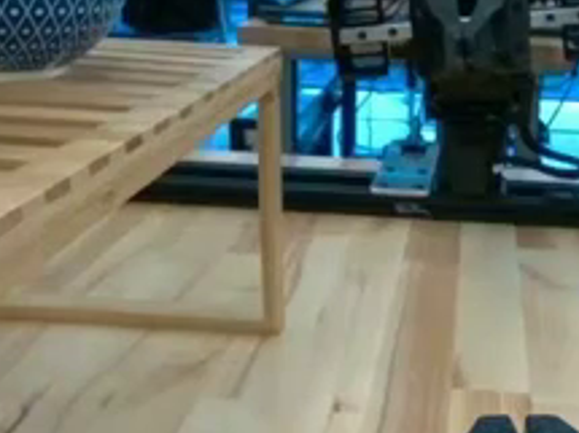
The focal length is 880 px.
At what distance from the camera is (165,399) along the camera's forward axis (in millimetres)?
464

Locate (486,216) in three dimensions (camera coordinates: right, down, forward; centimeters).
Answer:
(17.2, 0.0, 74.7)

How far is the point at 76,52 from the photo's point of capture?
0.386 m

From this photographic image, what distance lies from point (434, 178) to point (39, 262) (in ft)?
1.895

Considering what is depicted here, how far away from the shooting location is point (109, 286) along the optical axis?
610 millimetres

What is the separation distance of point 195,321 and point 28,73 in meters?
0.218

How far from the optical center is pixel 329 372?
1.606ft

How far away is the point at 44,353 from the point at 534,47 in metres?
0.372

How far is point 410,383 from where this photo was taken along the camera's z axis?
473 millimetres

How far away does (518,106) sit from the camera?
71.0 centimetres

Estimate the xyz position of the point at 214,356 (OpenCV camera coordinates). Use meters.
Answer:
(-0.041, 0.081, 0.511)

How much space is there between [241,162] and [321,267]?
0.232 m

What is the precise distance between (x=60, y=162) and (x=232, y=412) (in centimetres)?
22.8

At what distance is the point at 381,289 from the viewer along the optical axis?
1.977ft

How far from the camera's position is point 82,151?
0.269 m

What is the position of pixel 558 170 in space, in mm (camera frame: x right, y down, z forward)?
(245, -42, 774)

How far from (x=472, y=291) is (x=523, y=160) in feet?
0.717

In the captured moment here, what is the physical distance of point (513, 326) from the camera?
0.541 metres
